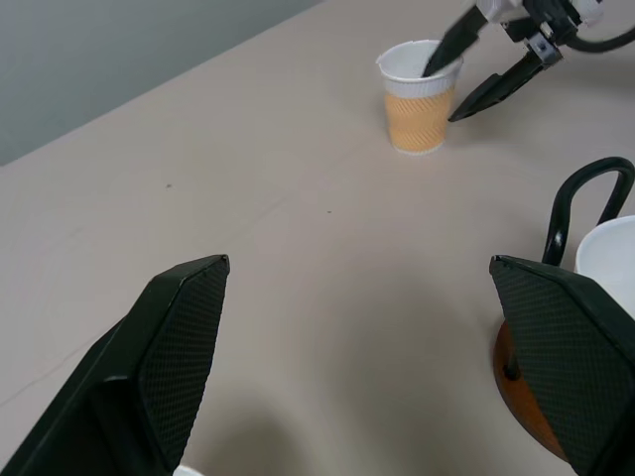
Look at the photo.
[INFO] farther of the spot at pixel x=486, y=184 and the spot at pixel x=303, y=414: the spot at pixel x=486, y=184
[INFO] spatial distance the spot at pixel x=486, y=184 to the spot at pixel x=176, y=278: 32.1cm
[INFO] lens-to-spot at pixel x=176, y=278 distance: 7.9cm
